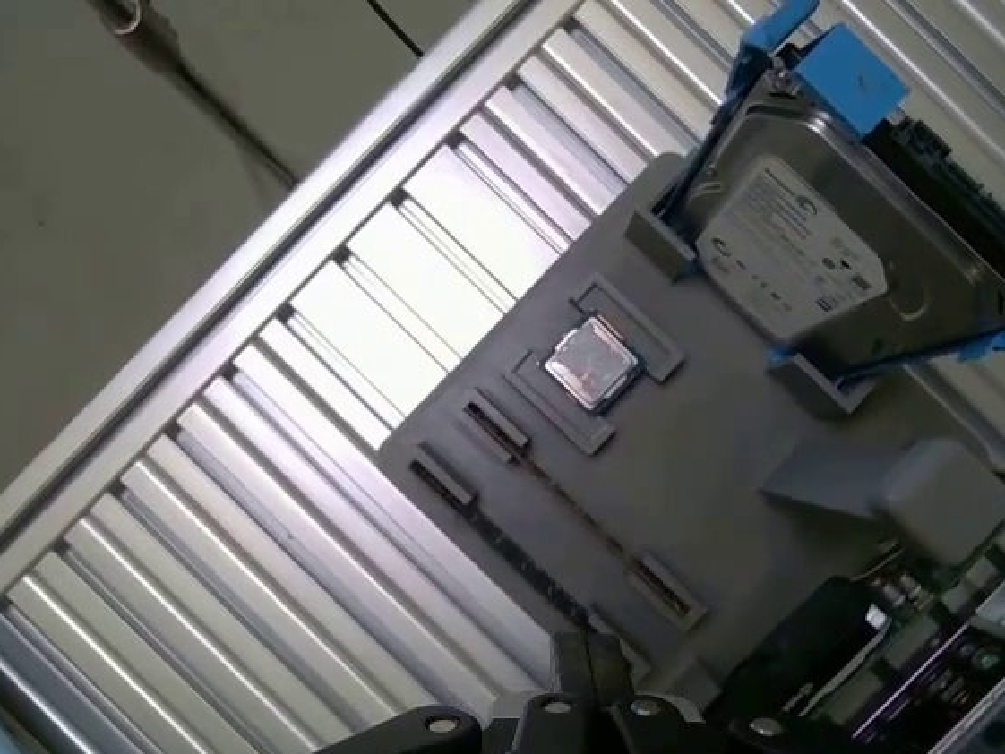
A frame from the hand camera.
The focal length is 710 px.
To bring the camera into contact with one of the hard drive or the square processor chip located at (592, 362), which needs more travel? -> The square processor chip.
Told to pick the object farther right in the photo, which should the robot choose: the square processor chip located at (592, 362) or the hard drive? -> The hard drive.
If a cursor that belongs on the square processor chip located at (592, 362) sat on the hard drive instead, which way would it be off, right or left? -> Right.
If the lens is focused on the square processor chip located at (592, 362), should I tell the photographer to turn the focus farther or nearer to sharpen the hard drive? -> Nearer.
